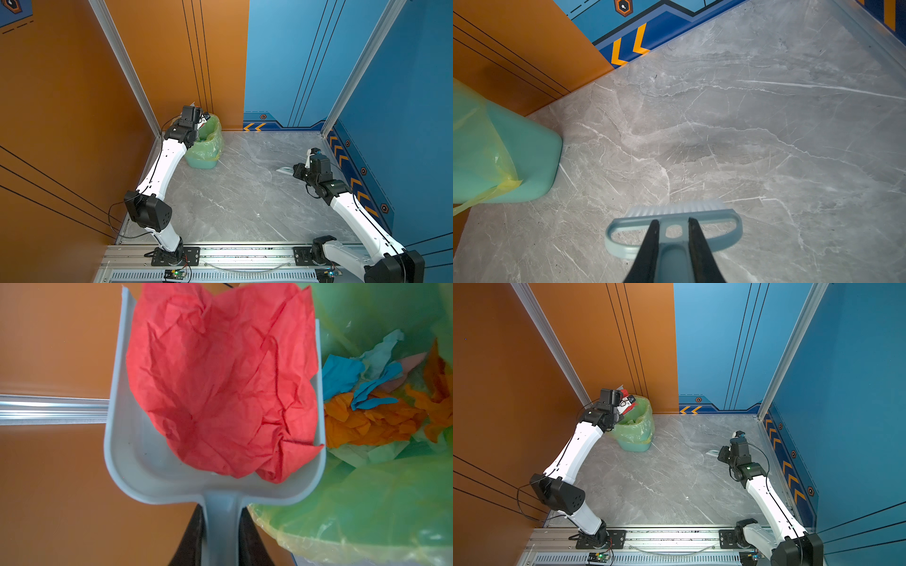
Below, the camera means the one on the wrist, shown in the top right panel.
Operator: Along the viewing direction, how far away is the spot at (661, 115)? Tell me briefly.
Robot: 0.367 m or so.
Operator: I'd like the distance from the camera to the spot at (770, 197). Tell me briefly.
Robot: Looks like 0.235 m.
Operator: So how far away from us is the bin seen at (502, 156) in this picture? Tell me briefly.
Robot: I'd estimate 0.317 m.
Operator: Next, the distance between the spot at (542, 52) and the bin seen at (502, 156). Tell me briefly.
Robot: About 0.302 m, straight-line.
Operator: Which is farther away in this picture, the spot at (550, 95) or the spot at (817, 271)? Tell me briefly.
Robot: Looks like the spot at (550, 95).
Operator: Check: the spot at (624, 17) nearer than 1 m to camera?
Robot: Yes
Operator: From the camera, how far is the spot at (598, 71)? Tell me briefly.
Robot: The depth is 0.537 m.
